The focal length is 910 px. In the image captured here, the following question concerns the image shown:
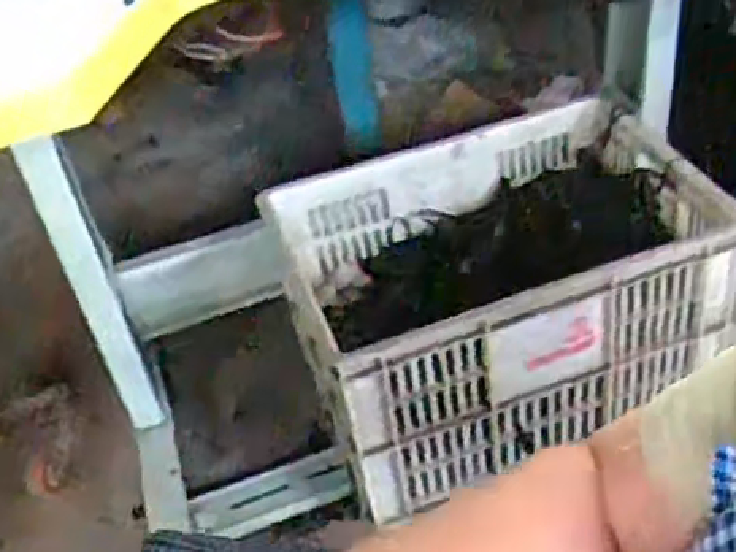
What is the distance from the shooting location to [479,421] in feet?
3.62

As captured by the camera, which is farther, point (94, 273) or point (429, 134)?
point (429, 134)

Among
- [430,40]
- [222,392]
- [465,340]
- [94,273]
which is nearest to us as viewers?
[465,340]

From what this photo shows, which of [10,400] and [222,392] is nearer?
[10,400]

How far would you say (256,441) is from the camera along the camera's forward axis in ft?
4.80

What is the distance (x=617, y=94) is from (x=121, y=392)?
0.79m

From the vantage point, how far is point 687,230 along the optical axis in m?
1.24

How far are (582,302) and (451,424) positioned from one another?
0.21 metres

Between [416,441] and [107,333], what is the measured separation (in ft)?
1.44

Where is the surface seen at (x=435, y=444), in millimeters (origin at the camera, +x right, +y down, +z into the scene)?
(82, 204, 1101)

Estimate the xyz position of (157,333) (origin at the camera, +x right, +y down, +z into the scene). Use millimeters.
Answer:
(-307, 85, 1348)

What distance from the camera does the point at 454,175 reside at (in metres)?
1.29

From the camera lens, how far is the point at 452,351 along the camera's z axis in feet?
3.29

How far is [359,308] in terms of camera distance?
4.633 ft

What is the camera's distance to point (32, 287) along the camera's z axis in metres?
1.20

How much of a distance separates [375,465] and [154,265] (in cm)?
42.7

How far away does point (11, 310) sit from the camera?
1209mm

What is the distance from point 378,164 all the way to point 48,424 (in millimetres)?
582

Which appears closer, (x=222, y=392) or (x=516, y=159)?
(x=516, y=159)

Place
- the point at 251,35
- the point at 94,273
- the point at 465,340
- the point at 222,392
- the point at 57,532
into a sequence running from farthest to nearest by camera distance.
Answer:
the point at 251,35, the point at 222,392, the point at 57,532, the point at 94,273, the point at 465,340

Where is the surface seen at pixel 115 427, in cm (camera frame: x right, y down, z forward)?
(-35.8, 21.5, 130.9)

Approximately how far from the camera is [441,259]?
4.575ft

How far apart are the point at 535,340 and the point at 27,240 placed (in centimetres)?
64.0
